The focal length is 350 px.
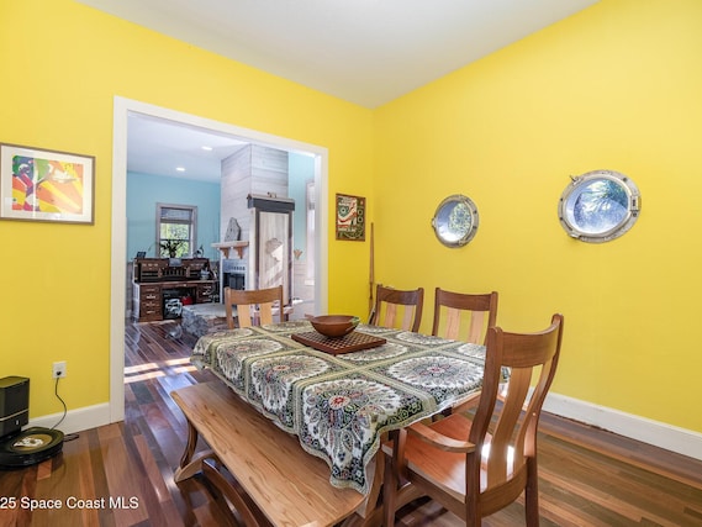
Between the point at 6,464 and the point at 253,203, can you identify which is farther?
the point at 253,203

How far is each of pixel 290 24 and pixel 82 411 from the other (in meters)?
3.00

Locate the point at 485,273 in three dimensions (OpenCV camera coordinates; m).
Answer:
(1.12, 0.08, 2.84)

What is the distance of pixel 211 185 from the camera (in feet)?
27.4

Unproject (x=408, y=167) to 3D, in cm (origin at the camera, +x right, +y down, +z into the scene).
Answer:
(60, -98, 352)

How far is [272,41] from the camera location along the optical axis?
8.95 ft

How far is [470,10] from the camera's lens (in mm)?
2317

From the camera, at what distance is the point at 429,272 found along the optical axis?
3.30 meters

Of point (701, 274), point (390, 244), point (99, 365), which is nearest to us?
point (701, 274)

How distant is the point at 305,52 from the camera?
2866 millimetres

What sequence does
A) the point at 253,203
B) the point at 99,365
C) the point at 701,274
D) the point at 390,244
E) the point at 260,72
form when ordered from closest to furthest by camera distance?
the point at 701,274, the point at 99,365, the point at 260,72, the point at 390,244, the point at 253,203

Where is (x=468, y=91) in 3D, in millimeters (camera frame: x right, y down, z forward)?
(1022, -1488, 2981)

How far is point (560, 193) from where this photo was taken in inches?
93.8

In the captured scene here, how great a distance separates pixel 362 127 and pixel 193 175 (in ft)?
17.1

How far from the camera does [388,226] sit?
12.3ft

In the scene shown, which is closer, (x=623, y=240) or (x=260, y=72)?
(x=623, y=240)

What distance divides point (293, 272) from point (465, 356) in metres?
4.58

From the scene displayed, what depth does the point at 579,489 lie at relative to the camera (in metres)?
1.66

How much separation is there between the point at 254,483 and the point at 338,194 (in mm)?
2902

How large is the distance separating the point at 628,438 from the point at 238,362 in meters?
2.37

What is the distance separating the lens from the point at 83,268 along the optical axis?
2.36m

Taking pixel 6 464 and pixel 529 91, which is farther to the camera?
pixel 529 91

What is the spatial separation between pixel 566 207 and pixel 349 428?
2177mm
